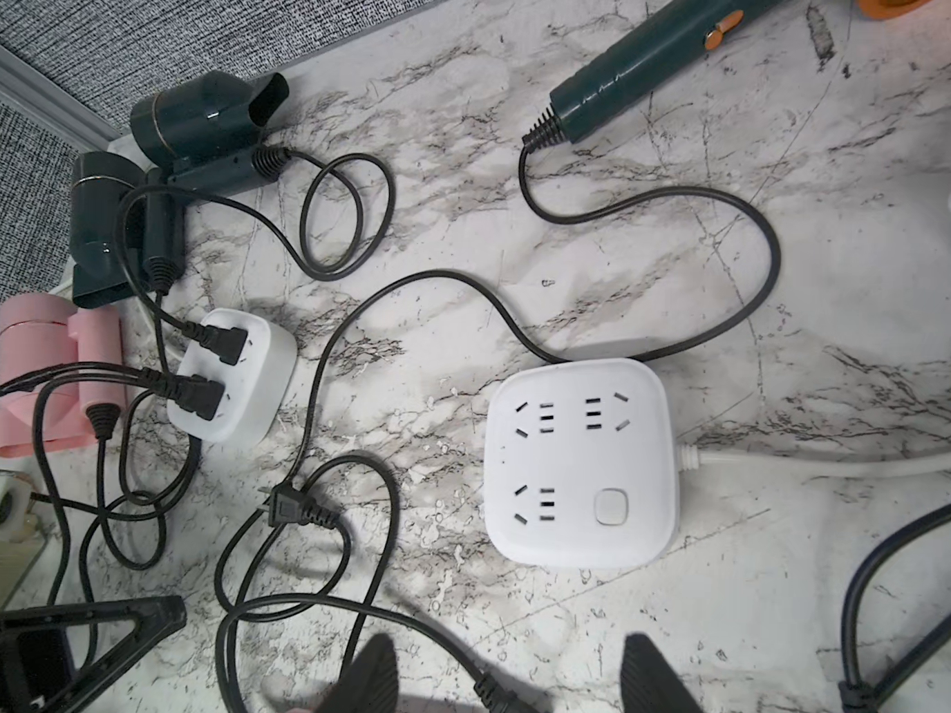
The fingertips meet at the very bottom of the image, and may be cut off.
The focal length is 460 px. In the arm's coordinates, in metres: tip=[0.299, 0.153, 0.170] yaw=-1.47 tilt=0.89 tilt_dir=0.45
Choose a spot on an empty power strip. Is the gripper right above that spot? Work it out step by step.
Empty power strip: pixel (582, 463)
Where the gripper would land: (635, 619)
Gap right in the picture ≈ -0.016 m
Gap up in the picture ≈ 0.069 m
Picture right, in the arm's axes = (cos(yaw), sin(yaw)) = (cos(-1.47), sin(-1.47)) = (0.101, -0.995)
Picture up, in the arm's axes = (-sin(yaw), cos(yaw)) = (0.995, 0.101)
Move = gap right × picture right + gap up × picture up = -0.016 × (0.101, -0.995) + 0.069 × (0.995, 0.101) = (0.067, 0.023) m
Target = tip + move = (0.299, 0.153) + (0.067, 0.023) = (0.366, 0.176) m
Length of the move = √(0.067² + 0.023²) = 0.071 m
Lined up (within 0.02 m)? 0.071 ≥ 0.02, so no
